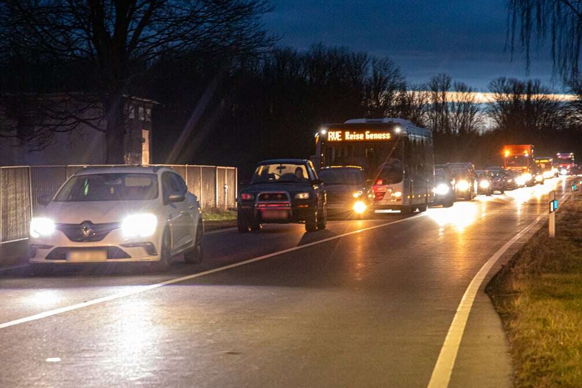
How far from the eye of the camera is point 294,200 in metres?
24.6

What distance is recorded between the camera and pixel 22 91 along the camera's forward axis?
3192cm

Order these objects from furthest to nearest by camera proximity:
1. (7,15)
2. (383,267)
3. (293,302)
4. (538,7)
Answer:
1. (7,15)
2. (538,7)
3. (383,267)
4. (293,302)

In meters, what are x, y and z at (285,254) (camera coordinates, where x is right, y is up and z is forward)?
(-0.11, -1.14, 18.48)

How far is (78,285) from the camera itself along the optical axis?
13560 mm

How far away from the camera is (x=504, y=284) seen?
13.3 meters

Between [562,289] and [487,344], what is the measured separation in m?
3.93

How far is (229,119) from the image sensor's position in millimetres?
74628

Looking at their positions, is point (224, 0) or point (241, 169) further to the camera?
point (241, 169)

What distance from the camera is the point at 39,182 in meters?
26.0

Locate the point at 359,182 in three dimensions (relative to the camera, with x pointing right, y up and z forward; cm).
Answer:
(227, 38, 3253)

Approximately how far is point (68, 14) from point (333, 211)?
34.3ft

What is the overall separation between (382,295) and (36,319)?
14.2 ft

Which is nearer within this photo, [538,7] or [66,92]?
[538,7]

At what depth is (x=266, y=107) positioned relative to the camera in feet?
258

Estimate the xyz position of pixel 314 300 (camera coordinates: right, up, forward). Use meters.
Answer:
(0.28, -1.28, 11.76)

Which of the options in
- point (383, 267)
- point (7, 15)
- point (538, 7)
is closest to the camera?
point (383, 267)

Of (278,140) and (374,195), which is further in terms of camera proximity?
(278,140)

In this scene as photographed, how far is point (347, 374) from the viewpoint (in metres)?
7.44

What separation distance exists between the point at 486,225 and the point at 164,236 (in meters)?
15.7

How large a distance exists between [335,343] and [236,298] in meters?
3.29

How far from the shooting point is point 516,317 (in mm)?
10202

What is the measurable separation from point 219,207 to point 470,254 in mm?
21373
